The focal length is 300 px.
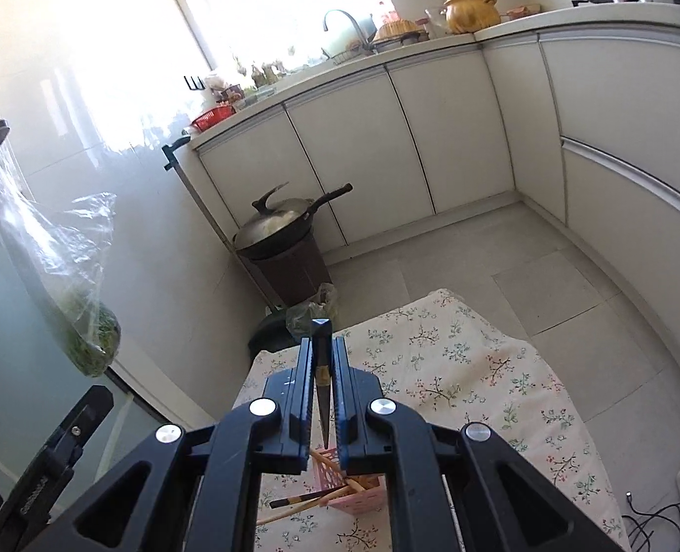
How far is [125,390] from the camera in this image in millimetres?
402

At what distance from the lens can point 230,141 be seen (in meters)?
1.04

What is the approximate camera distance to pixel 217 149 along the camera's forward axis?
1.06 metres

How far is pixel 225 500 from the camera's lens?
45 millimetres

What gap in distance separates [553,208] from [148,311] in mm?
1320

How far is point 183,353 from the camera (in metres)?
0.71

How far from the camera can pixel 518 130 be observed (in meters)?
0.91

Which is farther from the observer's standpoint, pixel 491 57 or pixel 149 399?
pixel 491 57

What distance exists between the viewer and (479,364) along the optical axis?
16.95 inches

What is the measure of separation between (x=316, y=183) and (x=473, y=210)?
0.69m

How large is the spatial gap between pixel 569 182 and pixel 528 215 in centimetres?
39.8

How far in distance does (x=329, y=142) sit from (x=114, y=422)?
1.08m

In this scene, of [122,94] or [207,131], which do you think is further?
[207,131]

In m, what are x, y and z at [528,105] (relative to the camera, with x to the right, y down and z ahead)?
(0.642, -0.564, 0.754)

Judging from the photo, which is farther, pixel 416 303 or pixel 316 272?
pixel 316 272

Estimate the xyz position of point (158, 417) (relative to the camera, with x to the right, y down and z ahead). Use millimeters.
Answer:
(-333, 265, 445)

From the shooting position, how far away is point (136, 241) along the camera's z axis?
652mm
